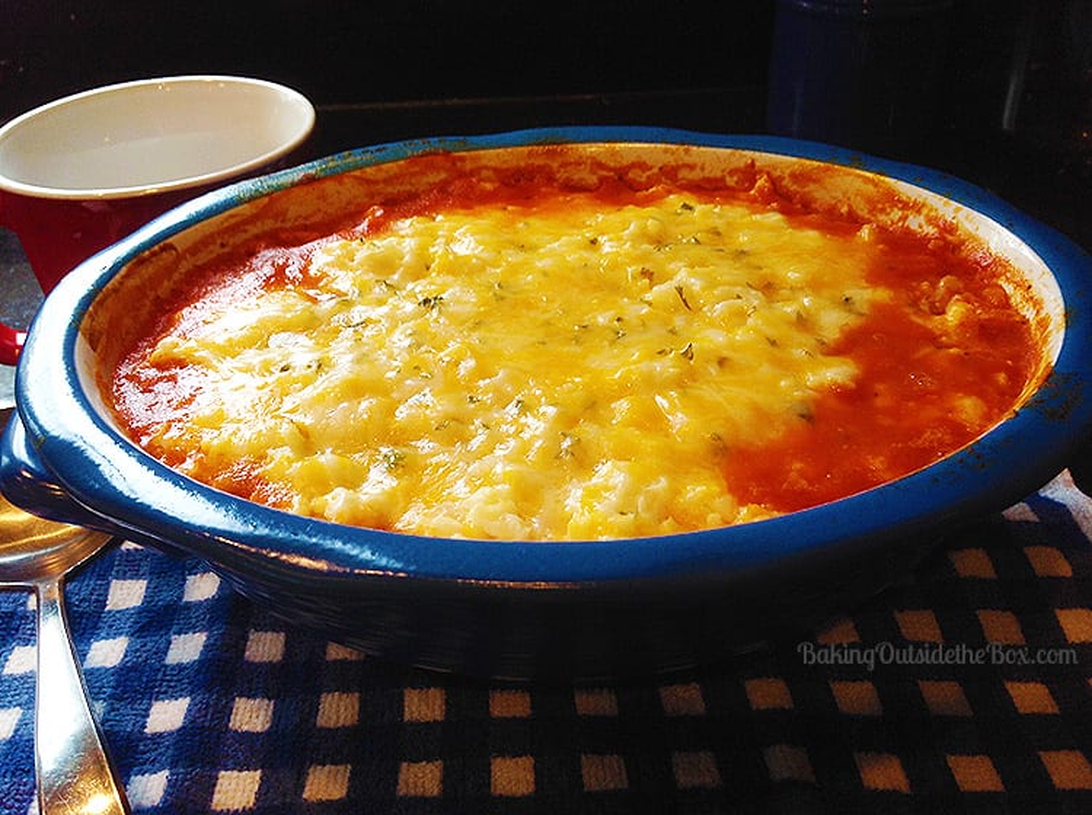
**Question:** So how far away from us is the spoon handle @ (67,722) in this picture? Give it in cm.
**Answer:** 34.4 centimetres.

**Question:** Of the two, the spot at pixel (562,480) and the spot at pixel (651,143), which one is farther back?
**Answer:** The spot at pixel (651,143).

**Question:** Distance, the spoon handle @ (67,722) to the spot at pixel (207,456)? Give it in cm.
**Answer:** 6.8 centimetres.

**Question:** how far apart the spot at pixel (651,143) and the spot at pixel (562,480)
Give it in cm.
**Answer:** 17.4 centimetres.

